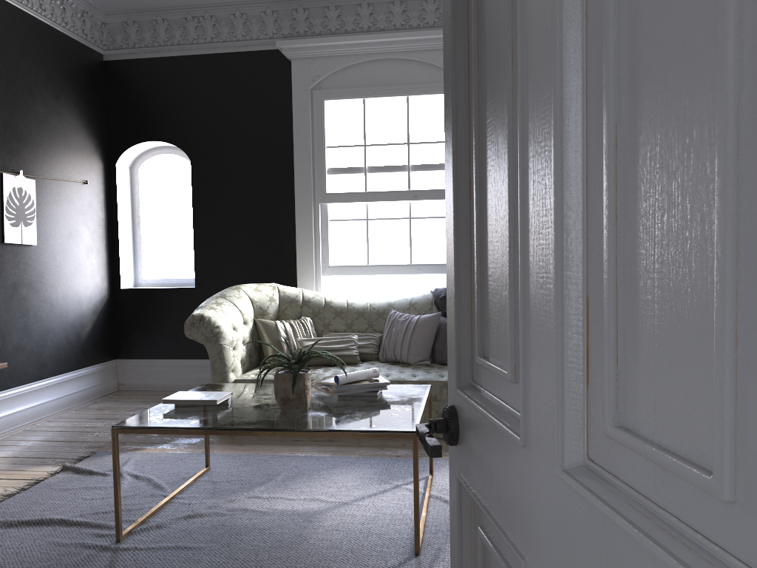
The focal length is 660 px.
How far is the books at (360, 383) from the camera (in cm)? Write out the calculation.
Endpoints: (336, 385), (389, 384)
Physical span ~ 30.3 cm
Apparent span = sqrt((389 - 336)**2 + (385 - 384)**2) = 53 px
Depth = focal length * physical span / apparent span = 660 * 30.3 / 53 = 377.3 cm
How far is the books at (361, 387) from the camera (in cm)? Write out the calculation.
Endpoints: (333, 388), (389, 383)
Physical span ~ 31.6 cm
Apparent span = sqrt((389 - 333)**2 + (388 - 383)**2) = 56 px
Depth = focal length * physical span / apparent span = 660 * 31.6 / 56 = 372.4 cm
